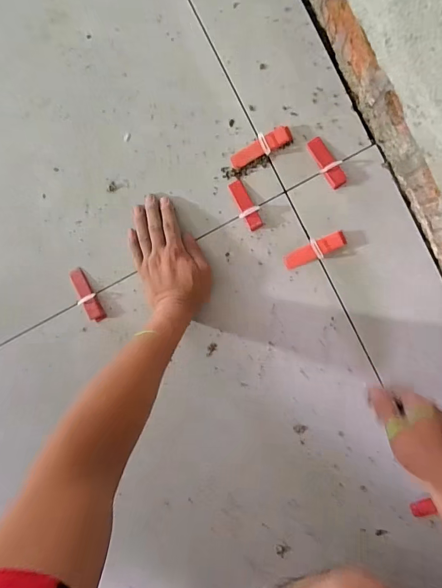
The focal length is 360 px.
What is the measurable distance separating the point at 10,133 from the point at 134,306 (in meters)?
0.312

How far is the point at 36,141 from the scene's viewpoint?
0.539 m

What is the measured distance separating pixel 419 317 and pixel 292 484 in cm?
31.1

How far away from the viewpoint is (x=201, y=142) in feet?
1.694

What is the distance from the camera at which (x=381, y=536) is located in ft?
1.756

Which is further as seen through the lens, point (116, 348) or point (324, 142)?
point (116, 348)

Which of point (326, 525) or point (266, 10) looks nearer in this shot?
point (266, 10)

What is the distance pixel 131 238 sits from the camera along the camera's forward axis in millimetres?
533

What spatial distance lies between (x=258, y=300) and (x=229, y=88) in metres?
0.301

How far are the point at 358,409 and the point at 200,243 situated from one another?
33.4 centimetres

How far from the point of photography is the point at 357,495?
1.737 ft

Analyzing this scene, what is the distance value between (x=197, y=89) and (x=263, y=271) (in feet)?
0.895

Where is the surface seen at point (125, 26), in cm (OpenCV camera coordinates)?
(-13.5, -37.9, 51.3)

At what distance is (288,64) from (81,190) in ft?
1.121

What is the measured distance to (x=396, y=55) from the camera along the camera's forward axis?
0.325m

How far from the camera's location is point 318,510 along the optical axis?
544 millimetres

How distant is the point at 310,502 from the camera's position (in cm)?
54.7

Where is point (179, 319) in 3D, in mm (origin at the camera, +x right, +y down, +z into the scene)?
(-54, 33, 470)

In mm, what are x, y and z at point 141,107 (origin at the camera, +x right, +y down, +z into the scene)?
(-115, -270, 522)

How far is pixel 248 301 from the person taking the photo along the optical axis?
0.534m

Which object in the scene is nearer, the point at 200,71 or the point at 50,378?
the point at 200,71
